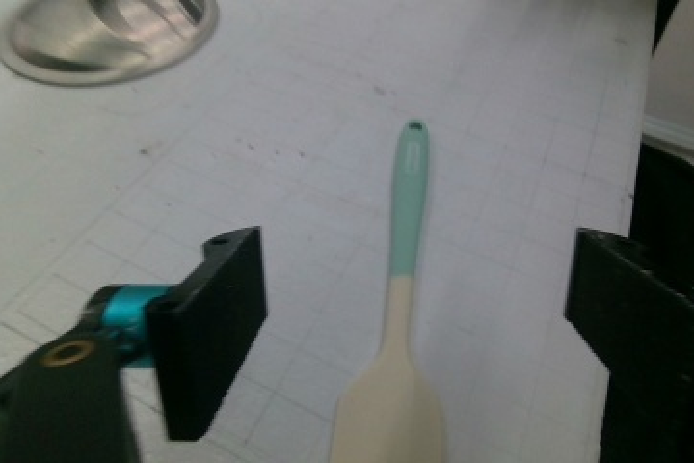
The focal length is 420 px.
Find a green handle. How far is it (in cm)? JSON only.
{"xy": [413, 139], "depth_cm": 24.7}
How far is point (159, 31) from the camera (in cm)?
29.5
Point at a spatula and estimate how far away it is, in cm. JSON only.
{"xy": [388, 431], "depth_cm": 15.9}
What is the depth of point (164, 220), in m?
0.21
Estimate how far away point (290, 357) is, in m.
0.17
